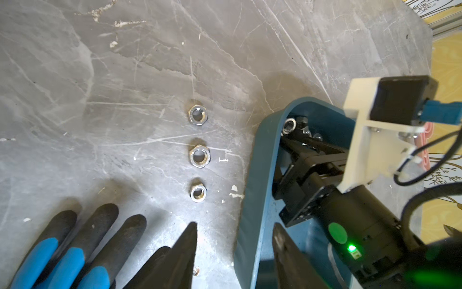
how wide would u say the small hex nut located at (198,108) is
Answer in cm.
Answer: I'd say 2.2cm.
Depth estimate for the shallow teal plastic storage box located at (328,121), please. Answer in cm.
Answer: Somewhere near 22.9cm.
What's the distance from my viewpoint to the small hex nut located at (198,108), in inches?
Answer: Close to 7.5in.
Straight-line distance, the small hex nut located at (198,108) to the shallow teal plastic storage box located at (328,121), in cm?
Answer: Straight line: 18.1cm.
